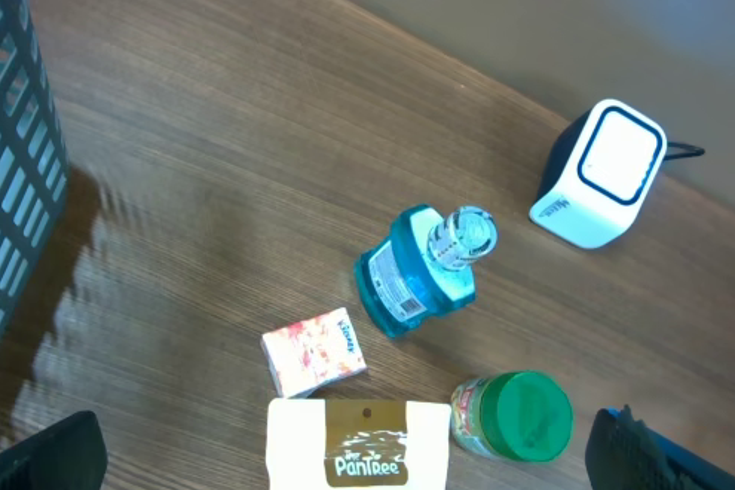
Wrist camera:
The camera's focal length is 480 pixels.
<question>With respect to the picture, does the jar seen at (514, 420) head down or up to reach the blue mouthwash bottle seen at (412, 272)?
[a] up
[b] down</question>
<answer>a</answer>
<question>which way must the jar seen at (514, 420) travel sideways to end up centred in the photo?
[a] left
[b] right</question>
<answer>a</answer>
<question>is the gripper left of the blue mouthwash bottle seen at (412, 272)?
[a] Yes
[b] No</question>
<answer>a</answer>
